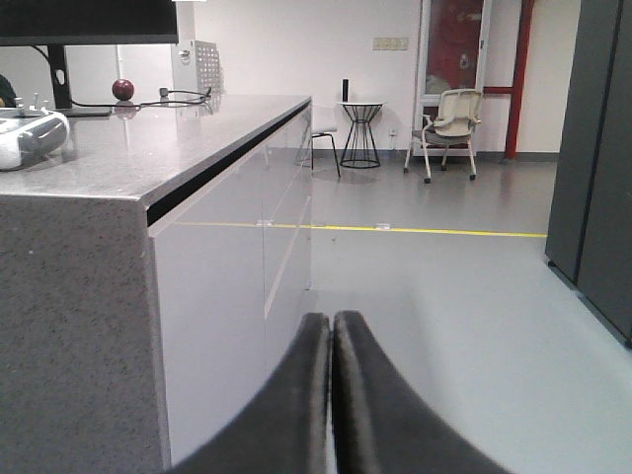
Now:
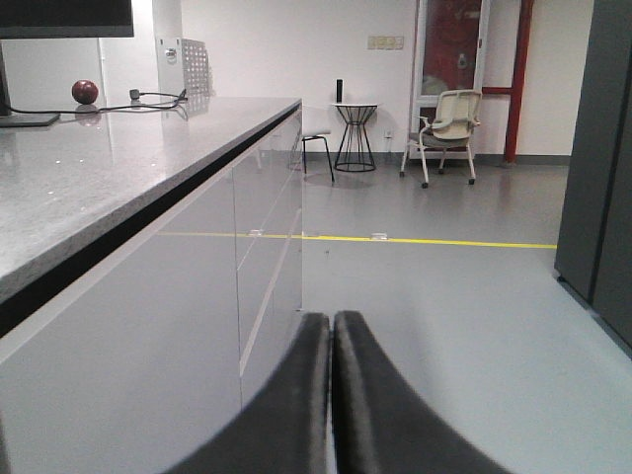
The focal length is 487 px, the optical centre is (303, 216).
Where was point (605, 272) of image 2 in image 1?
[589, 254]
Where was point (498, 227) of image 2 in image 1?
[495, 219]
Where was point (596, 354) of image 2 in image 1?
[579, 327]
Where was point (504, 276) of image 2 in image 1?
[498, 261]
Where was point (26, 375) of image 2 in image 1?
[162, 252]
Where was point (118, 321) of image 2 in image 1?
[198, 240]
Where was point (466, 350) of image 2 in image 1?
[460, 323]
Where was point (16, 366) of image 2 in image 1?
[159, 245]
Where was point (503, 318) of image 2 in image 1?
[495, 297]
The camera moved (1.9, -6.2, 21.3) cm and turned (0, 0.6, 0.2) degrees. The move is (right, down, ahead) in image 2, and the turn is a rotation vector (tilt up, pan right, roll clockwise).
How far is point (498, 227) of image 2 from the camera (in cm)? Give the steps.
Match in image 1: (495, 219)
Lens distortion: small
With the camera's turn undone = (495, 219) rotated by (0, -0.6, -0.2) degrees = (489, 218)
Disparity in x = 489 - 498 = -9 px, too small to triangulate
Estimated depth ~ 345.4 cm
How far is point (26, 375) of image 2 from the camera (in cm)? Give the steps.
Match in image 1: (162, 252)
Lens distortion: small
With the camera's turn undone = (162, 252) rotated by (0, -0.6, -0.2) degrees = (157, 253)
Disparity in x = 157 - 26 = 131 px
Pixels from centre = 157 - 303 = -146 px
Depth = (focal length * move right - pixels from centre * move ahead) / disparity = (487 * 1.9 - (-146) * 21.3) / 131 = (925.3 - (-3109.8)) / 131 = 4035.1 / 131 = 30.8 cm
